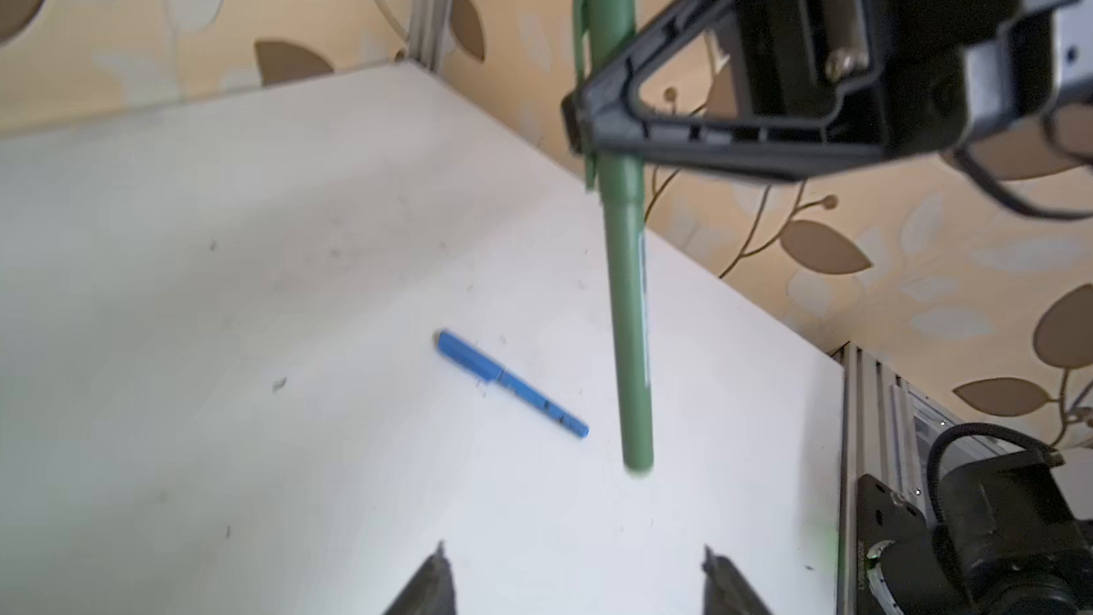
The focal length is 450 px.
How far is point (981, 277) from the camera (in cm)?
51.0
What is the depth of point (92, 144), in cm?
35.2
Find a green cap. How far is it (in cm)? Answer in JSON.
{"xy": [603, 33], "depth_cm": 11.6}
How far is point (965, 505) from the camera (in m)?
0.311
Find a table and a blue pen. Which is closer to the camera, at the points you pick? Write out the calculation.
Table: at (149, 344), depth ≈ 27.9 cm
Blue pen: at (513, 383), depth ≈ 35.2 cm
Depths: 27.9 < 35.2
Closer: table
